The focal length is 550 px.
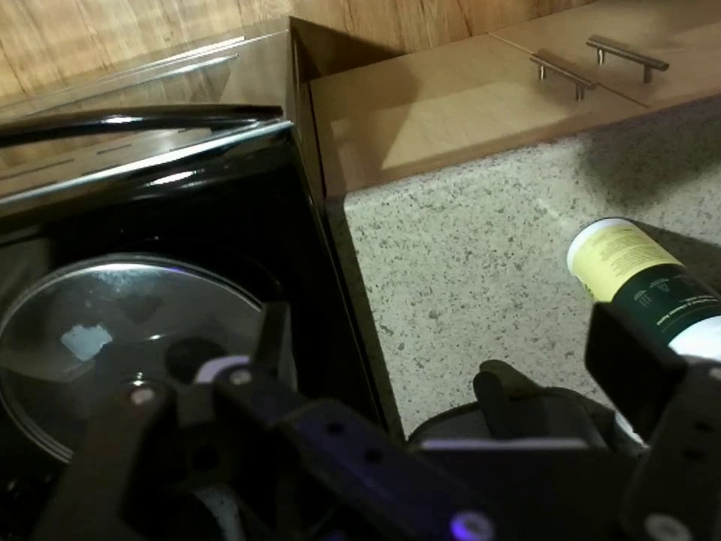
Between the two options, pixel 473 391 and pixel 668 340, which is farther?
pixel 473 391

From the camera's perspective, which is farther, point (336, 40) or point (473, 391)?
point (336, 40)

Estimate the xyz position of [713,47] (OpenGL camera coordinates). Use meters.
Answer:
(0.464, 0.293, -0.745)

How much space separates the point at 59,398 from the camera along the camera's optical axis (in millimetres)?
508

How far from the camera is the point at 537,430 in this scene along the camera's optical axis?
66.9 centimetres

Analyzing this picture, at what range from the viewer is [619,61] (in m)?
0.810

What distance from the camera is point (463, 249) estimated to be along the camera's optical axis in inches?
24.19

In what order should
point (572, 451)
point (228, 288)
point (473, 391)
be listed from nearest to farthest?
point (572, 451) → point (228, 288) → point (473, 391)

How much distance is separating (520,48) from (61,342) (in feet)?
2.998

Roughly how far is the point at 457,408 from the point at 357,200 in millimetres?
328

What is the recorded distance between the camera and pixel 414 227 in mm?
593

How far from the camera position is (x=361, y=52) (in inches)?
49.12

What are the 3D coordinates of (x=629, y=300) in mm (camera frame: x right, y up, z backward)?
(246, -27, -515)

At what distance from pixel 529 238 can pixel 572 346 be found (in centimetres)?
17.7

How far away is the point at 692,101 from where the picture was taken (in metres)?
0.583

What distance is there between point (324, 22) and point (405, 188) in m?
0.793

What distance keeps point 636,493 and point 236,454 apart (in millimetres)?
76

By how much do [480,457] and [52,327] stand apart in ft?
1.522

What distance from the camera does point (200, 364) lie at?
1.854 feet

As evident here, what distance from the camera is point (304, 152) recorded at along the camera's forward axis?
0.532 meters

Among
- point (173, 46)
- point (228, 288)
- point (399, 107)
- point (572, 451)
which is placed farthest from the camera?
point (173, 46)

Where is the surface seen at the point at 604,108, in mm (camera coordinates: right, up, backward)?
(289, 192, -666)

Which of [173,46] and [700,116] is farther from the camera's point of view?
[173,46]
